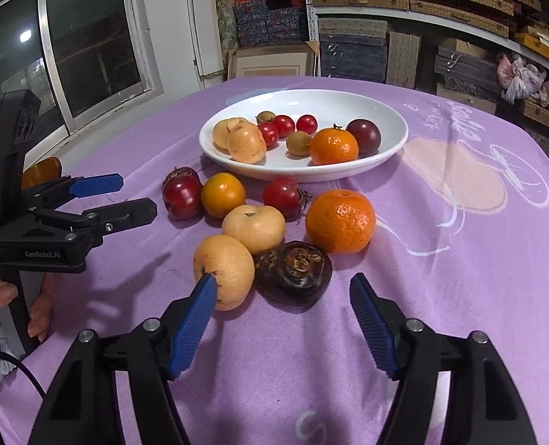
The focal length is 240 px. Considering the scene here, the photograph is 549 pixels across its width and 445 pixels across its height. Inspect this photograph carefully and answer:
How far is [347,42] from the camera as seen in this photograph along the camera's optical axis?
1012 mm

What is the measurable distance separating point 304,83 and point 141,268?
588mm

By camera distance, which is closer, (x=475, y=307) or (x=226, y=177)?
(x=475, y=307)

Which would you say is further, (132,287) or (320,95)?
(320,95)

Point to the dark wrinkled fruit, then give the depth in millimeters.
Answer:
(294, 270), 141 millimeters

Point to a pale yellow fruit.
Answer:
(223, 268)

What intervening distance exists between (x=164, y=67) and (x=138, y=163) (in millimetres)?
1244

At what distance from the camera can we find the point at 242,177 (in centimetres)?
24.9

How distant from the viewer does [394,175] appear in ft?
0.73

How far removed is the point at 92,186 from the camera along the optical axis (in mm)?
185

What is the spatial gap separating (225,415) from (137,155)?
402 mm

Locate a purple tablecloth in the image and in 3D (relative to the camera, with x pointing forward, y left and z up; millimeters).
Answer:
(462, 272), at (140, -143, -40)

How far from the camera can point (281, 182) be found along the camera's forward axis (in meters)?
0.19

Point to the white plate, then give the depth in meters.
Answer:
(384,115), 0.281 meters

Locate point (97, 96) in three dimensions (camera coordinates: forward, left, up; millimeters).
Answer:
(968, 1035, 721)

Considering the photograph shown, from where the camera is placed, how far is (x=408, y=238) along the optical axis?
0.552ft

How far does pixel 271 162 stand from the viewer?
0.26 m

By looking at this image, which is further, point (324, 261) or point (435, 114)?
point (435, 114)

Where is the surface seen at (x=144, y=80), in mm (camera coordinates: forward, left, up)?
(1135, 808, 867)

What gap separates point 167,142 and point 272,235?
1.028 feet

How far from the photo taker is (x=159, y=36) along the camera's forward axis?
0.98 metres
